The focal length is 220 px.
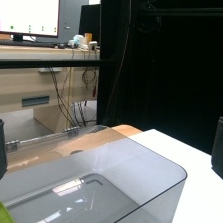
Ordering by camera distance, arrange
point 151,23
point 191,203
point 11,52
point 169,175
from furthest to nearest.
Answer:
point 151,23 → point 11,52 → point 191,203 → point 169,175

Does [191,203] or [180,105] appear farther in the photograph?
[180,105]

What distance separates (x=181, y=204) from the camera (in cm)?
36.6

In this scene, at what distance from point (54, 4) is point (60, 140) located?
1.630 metres

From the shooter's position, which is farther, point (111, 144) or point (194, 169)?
point (194, 169)

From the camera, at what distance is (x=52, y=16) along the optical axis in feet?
5.499

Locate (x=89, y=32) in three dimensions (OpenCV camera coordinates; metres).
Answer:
(-0.213, -0.749, 2.046)

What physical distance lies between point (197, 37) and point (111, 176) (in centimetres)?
115.3

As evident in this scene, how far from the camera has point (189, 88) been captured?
1378 mm

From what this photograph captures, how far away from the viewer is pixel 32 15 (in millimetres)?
1594

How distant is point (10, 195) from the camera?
317 mm

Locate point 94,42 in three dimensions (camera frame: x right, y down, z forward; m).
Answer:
(-0.142, -0.560, 1.757)

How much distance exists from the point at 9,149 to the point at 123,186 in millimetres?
198

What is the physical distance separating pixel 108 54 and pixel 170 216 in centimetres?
127.7

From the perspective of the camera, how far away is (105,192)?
36.0 cm

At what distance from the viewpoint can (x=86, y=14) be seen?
6.886 ft

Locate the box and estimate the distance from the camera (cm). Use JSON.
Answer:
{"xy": [134, 188], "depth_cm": 34.9}

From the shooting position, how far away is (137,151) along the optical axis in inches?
13.12
